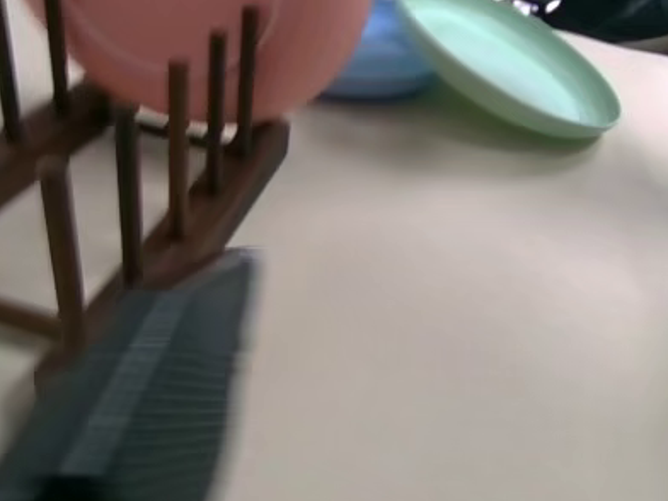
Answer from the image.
Checking point <452, 413> against point <401, 287>, the one with less depth is point <452, 413>.
In this image, the depth of point <275, 186> is roughly 369 millimetres.
The real-world distance between point <401, 287> and point <94, 164> is approximately 167 millimetres.
Measured in 3D, the distance from point <227, 236> to point <280, 178> is 65 millimetres.
The camera sees point <94, 164> at a depth of 355 millimetres.
Seen from the camera, point <227, 236> lies at a depth of 324 millimetres.
